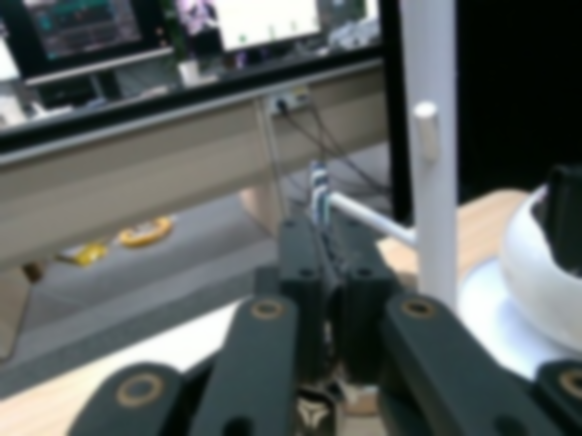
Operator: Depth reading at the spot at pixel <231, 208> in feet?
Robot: 8.4
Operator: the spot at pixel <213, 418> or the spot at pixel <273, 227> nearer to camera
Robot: spot at pixel <213, 418>
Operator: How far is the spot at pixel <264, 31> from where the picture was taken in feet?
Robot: 6.2
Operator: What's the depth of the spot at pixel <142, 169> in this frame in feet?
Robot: 5.0
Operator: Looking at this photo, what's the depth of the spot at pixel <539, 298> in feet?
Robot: 0.8
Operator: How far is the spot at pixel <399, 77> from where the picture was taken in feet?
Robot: 4.4
